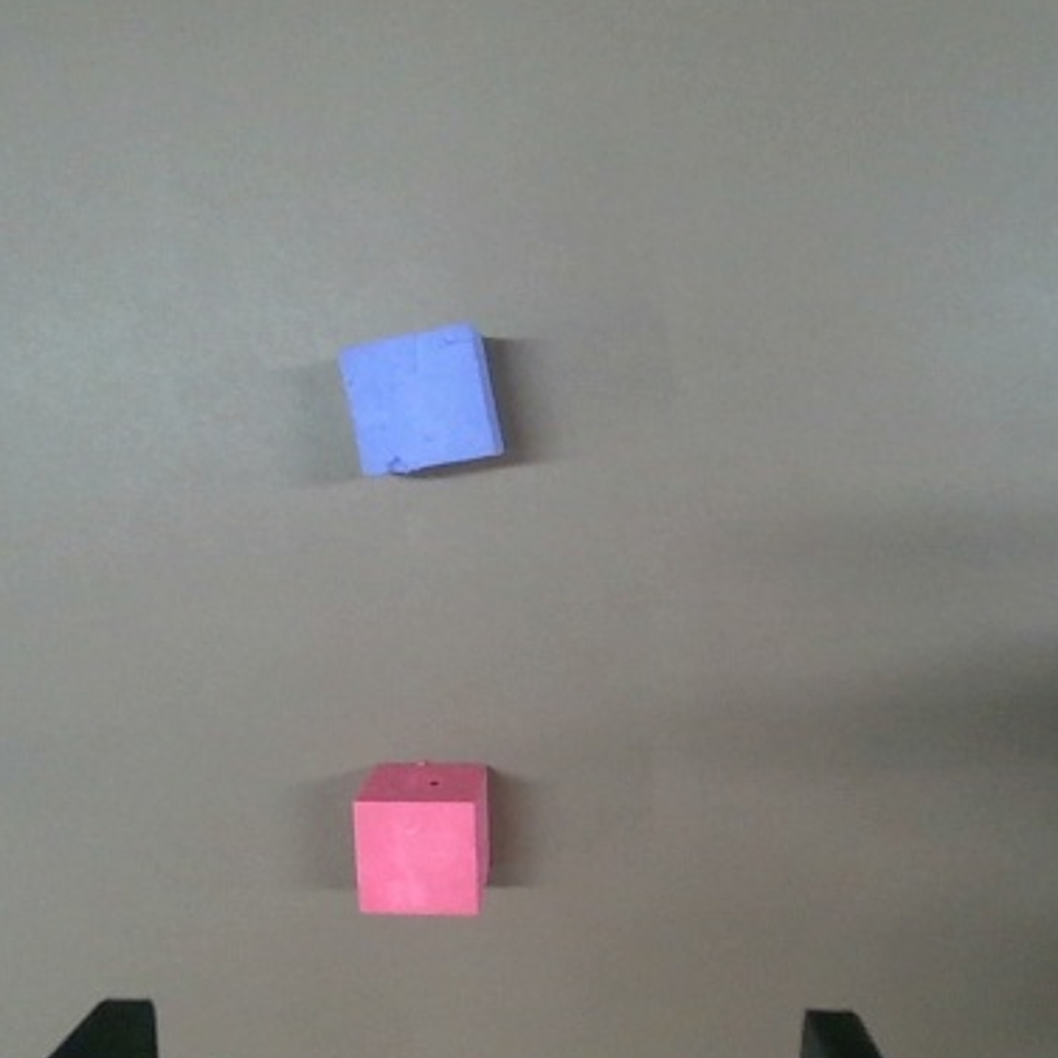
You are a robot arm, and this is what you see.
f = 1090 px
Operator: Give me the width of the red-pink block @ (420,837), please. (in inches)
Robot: 2.6
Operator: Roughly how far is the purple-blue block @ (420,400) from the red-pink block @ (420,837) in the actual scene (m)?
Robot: 0.208
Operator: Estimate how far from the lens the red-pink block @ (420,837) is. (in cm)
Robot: 53.4
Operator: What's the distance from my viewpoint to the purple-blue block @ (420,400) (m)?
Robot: 0.491
